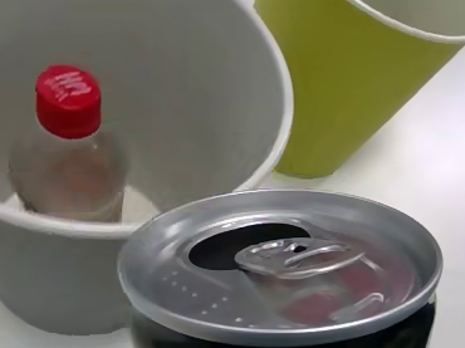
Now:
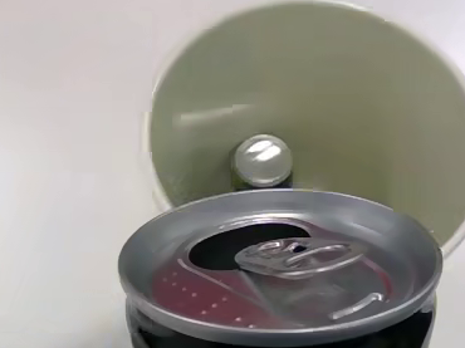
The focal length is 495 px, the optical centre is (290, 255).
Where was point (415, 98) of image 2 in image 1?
out of view
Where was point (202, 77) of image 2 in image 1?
out of view
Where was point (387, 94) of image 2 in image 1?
out of view
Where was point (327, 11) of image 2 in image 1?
out of view
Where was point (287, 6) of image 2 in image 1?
out of view
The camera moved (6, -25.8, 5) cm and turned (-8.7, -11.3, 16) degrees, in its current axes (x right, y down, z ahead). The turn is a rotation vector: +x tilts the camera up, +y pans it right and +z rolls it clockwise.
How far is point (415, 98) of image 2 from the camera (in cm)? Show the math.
In image 1: out of view, so can't triangulate
Depth ≈ 35.2 cm
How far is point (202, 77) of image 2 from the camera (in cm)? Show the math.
In image 1: out of view, so can't triangulate
Depth ≈ 33.5 cm
